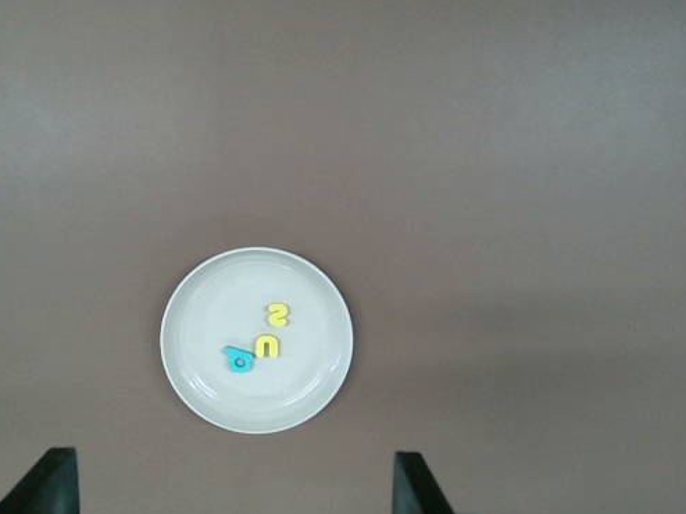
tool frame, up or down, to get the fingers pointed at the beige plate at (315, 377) down
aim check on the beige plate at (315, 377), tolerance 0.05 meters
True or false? false
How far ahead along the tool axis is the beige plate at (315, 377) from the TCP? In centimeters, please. ~40.1 centimeters
